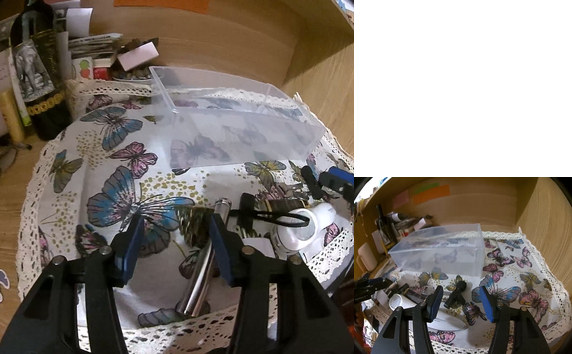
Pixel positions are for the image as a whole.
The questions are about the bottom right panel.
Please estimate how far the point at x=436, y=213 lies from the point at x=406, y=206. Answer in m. 0.207 meters
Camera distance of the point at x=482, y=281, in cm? 17.4 centimeters
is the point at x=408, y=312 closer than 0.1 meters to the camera Yes
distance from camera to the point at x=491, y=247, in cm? 26.5 centimeters
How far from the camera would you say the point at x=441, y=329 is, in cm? 9.6 centimeters
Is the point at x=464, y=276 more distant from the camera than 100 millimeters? Yes
